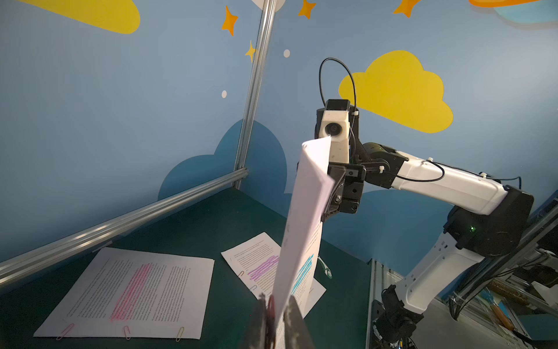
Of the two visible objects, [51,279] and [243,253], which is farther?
[243,253]

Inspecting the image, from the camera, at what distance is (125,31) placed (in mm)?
394

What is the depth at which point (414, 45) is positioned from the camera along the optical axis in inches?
22.63

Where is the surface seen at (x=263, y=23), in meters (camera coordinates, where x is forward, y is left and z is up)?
(0.702, 0.041, 0.562)

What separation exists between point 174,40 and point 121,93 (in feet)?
0.58

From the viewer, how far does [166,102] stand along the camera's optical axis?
530 millimetres

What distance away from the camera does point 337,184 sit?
25.9 centimetres

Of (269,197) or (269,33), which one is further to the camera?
(269,197)

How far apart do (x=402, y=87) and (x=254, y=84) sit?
0.53 meters

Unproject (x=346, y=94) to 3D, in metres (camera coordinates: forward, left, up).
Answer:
(0.685, -0.252, 0.315)

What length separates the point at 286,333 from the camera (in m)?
0.07

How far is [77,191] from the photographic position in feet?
1.43

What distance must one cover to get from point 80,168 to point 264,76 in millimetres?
655

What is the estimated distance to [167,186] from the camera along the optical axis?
2.148 feet

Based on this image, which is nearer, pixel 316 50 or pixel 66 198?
pixel 66 198

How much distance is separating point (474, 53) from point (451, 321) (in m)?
0.80

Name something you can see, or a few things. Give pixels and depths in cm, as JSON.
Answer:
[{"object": "red paperclip", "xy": [271, 308], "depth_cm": 8.6}]

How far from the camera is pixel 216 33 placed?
571 millimetres
